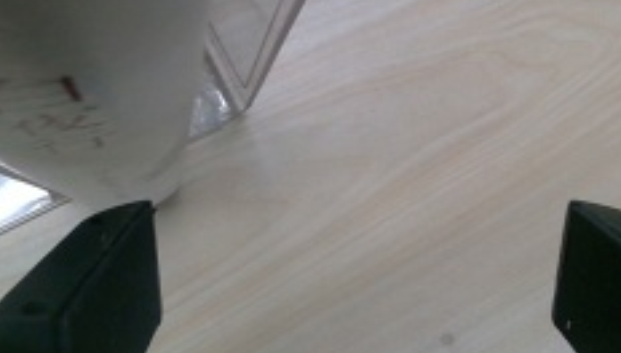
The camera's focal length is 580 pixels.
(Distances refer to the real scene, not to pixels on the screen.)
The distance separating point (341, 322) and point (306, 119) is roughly 3.5in.
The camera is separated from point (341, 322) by 9.6in.
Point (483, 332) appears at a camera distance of 10.2in.
